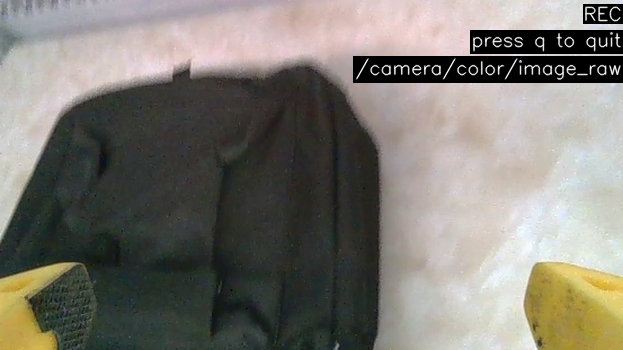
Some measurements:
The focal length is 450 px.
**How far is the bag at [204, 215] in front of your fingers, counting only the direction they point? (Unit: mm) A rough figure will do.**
approx. 191 millimetres

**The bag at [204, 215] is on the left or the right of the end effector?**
left

